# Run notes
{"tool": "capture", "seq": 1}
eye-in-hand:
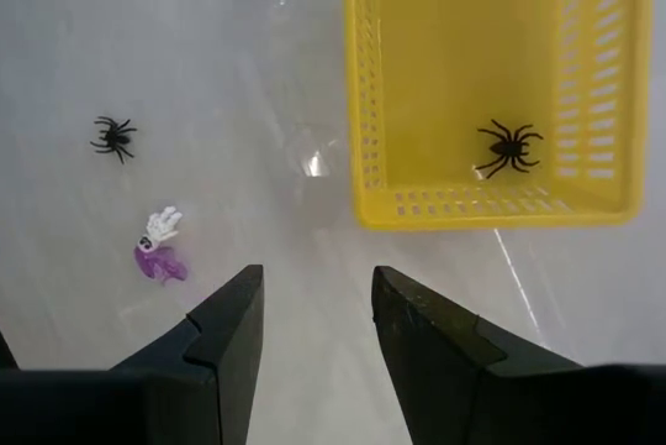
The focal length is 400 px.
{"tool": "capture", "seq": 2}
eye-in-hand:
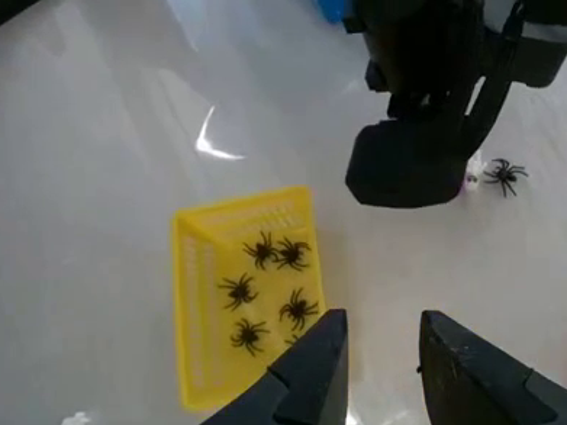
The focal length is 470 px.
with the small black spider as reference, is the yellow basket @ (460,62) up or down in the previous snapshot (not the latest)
Up
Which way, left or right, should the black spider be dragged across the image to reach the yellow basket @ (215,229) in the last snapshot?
Left
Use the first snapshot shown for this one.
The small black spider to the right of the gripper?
Yes
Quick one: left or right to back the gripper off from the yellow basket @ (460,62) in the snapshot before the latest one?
Left
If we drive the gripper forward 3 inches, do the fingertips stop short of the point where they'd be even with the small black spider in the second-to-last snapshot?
Yes
